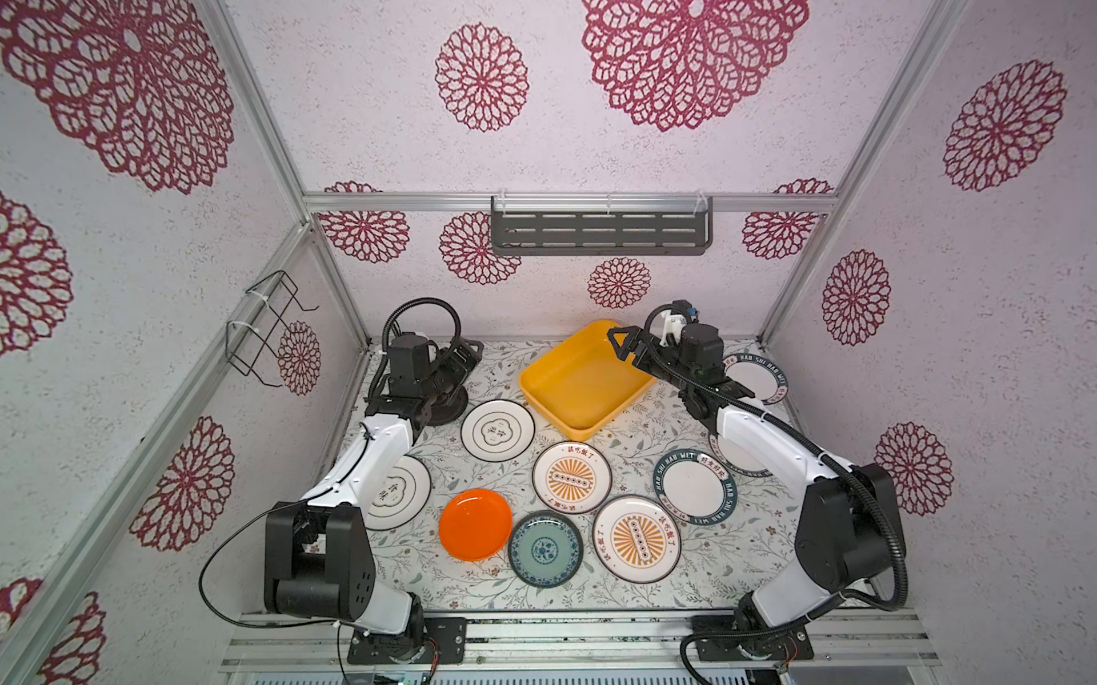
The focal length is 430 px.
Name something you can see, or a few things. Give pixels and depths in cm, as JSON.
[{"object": "teal patterned plate", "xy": [545, 549], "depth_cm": 85.8}, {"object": "black wire rack", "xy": [251, 343], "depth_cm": 76.8}, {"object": "orange plate", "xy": [477, 524], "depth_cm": 87.5}]
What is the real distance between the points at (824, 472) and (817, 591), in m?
0.157
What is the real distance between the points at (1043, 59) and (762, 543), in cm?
86.2
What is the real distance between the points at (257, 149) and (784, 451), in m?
1.067
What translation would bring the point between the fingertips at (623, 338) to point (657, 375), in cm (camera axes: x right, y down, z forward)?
4.6, 7.7, -9.0
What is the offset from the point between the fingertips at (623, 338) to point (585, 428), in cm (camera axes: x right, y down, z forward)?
-6.7, 19.5, 10.3
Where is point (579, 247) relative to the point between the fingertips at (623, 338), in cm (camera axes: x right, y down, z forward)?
-8.3, -21.5, 9.9
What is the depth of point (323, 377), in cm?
107.5
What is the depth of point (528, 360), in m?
1.194
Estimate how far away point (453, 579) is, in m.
0.822
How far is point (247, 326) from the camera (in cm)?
75.1
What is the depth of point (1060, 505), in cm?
56.7
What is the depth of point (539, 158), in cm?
89.9
